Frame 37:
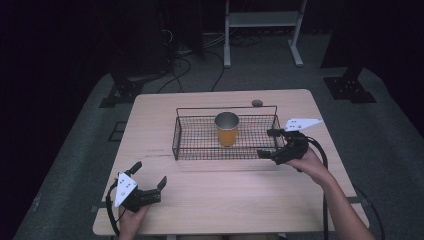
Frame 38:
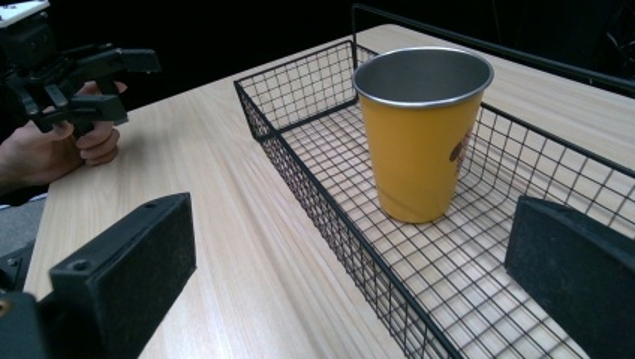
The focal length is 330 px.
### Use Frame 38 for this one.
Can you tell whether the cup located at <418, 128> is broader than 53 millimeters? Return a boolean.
True

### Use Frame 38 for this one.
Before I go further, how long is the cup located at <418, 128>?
121 millimeters

